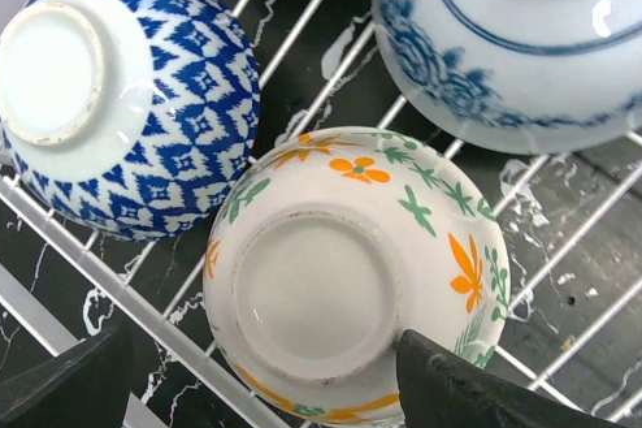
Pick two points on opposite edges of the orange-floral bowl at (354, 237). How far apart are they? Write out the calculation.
True span ≈ 9.9 cm
Edge pixels: (227, 361), (477, 190)
Apparent span = √((477 - 227)² + (361 - 190)²) = 303 px
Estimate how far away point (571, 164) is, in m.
0.21
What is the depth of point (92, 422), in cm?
11.7
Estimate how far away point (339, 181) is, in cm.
14.6
